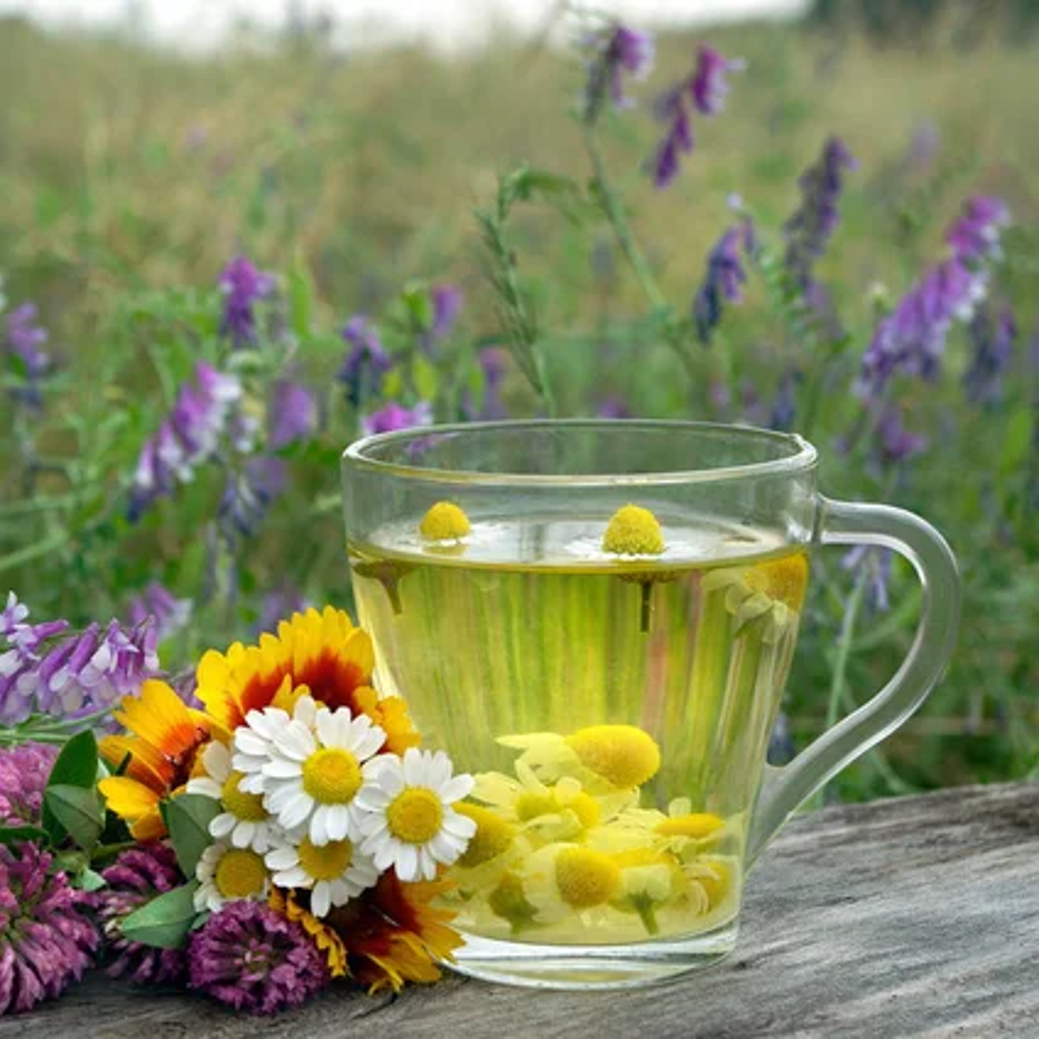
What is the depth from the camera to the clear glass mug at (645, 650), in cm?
53.9
